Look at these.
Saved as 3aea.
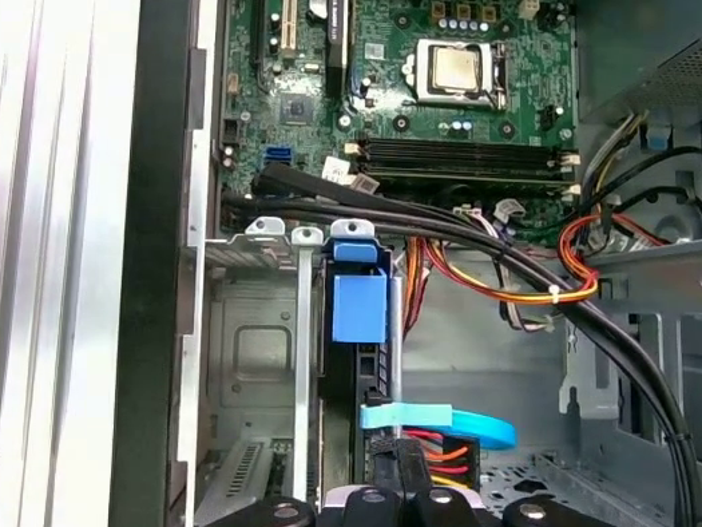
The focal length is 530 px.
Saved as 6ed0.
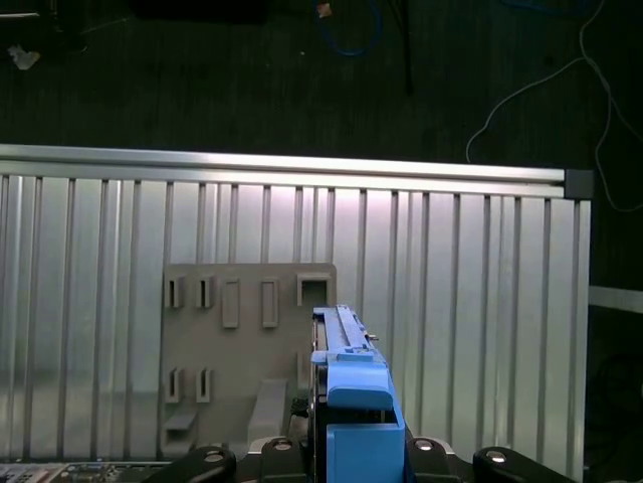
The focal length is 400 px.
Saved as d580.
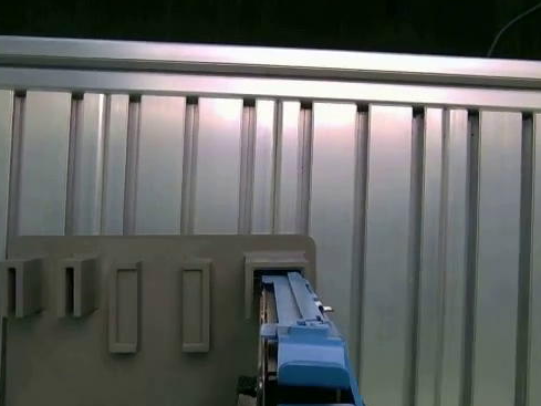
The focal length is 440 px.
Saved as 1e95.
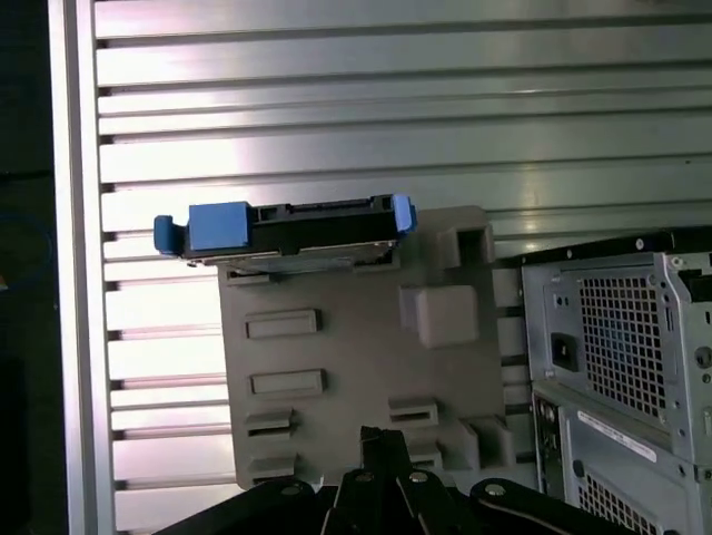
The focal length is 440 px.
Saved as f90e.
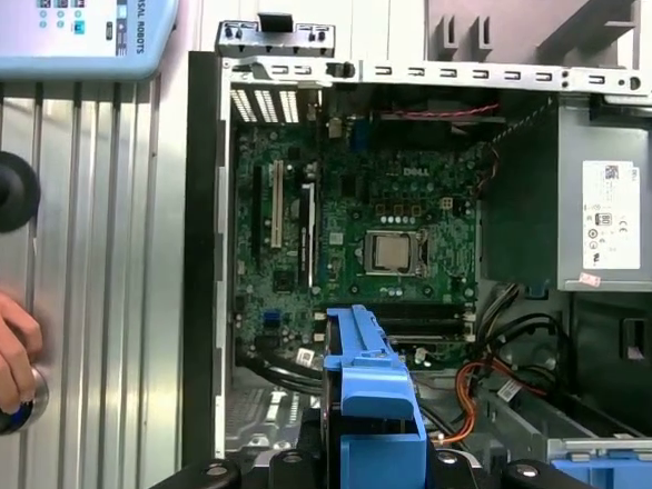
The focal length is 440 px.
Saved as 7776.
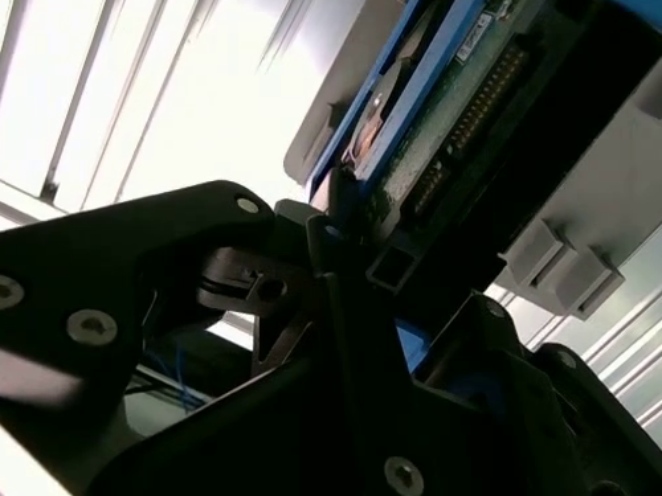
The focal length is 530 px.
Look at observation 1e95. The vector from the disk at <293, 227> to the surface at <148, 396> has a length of 234 mm.
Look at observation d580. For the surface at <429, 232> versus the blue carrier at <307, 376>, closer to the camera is the blue carrier at <307, 376>.
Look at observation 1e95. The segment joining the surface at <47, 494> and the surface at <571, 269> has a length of 1392 mm.
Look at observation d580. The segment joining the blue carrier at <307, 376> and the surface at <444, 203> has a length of 235 mm.
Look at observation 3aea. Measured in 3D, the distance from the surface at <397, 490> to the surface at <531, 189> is 259 mm.
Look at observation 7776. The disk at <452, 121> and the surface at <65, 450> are 92 mm apart.
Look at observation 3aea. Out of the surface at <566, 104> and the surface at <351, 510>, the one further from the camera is the surface at <566, 104>.
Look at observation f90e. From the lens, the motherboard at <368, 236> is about 440 mm away.
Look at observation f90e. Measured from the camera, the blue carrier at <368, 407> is 107 mm away.
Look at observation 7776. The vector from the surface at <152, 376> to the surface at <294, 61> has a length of 1052 mm.
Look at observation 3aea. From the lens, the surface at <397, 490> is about 127 mm away.
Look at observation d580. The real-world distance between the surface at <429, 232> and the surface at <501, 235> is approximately 52 mm.
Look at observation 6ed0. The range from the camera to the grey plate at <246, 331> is 478 mm.
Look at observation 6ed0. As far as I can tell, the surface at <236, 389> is 479 mm from the camera.
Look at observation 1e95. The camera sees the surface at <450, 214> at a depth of 353 mm.
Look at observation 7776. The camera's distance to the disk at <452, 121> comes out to 112 mm.
